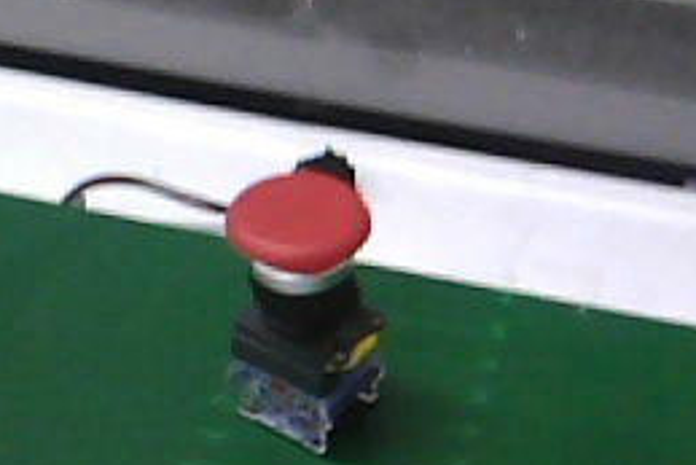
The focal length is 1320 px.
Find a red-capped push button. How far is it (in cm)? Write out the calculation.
Pixel: (305, 224)
Edge pixels: (227, 221), (369, 221)
Apparent size = 369 - 227 = 142 px
Real size ≈ 3.7 cm
Distance from the camera = focal length · real size / apparent size = 1320 · 3.7 / 142 = 34.4 cm
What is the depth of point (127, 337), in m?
0.414
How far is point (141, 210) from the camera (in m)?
0.569
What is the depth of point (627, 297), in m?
0.545
